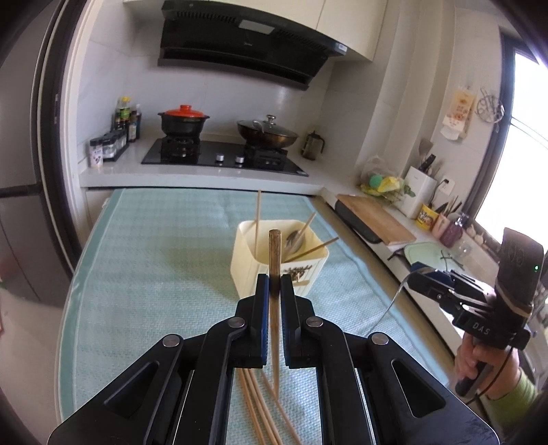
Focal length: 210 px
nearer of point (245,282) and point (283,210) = point (245,282)
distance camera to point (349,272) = 56.9 cm
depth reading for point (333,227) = 77.2 cm
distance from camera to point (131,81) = 76.6 cm
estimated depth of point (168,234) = 51.2 cm
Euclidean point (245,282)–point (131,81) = 123.4 cm
